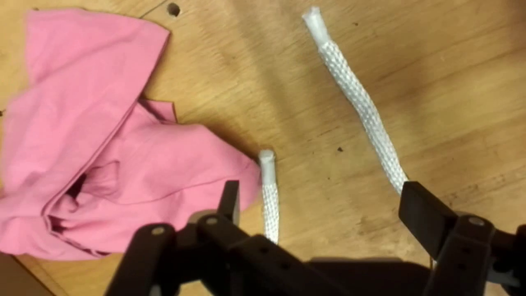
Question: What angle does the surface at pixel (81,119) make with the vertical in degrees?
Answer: 62

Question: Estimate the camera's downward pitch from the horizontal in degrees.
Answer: 66

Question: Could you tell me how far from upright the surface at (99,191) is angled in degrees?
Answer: 29

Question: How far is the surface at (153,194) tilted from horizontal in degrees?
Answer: 30

